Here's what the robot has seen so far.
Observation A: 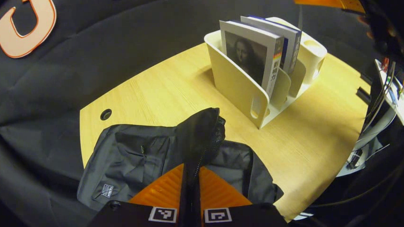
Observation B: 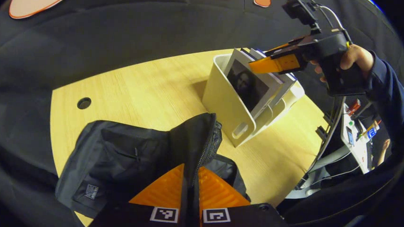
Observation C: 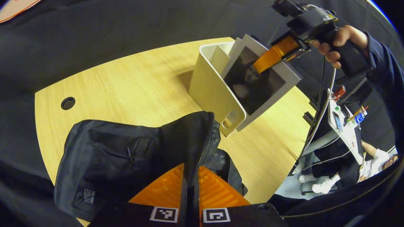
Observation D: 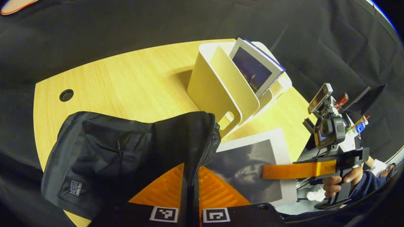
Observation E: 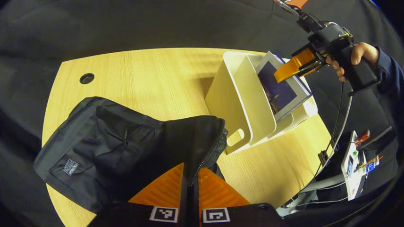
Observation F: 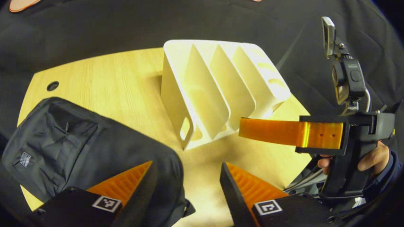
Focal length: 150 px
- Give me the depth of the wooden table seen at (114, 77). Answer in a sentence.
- The wooden table seen at (114, 77) sits about 452 mm away.
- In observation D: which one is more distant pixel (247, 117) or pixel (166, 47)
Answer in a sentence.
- Pixel (166, 47) is farther.
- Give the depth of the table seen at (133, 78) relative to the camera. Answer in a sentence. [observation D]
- The table seen at (133, 78) sits about 476 mm away.
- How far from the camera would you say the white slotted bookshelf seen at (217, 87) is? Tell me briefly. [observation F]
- Close to 335 mm.
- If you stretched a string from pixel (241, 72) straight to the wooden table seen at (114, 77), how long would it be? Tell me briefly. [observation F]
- About 435 mm, straight-line.
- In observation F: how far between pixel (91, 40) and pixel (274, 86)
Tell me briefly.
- Just about 687 mm.
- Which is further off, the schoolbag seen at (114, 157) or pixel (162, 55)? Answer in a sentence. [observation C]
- Pixel (162, 55) is deeper.
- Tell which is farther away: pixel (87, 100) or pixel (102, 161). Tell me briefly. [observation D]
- Farther: pixel (87, 100)
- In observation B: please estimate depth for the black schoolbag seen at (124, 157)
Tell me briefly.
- Somewhere near 289 mm.
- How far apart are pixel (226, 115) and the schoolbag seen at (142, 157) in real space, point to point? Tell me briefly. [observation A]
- Roughly 258 mm.
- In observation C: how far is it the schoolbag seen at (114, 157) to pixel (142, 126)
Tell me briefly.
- About 115 mm.
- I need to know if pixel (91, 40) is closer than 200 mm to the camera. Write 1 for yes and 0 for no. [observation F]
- 0
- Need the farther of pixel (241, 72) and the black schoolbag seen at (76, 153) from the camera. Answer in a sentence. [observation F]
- Pixel (241, 72) is farther.
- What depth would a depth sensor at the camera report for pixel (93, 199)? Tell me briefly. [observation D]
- 194 mm, roughly.
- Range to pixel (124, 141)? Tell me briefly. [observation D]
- Somewhere near 300 mm.
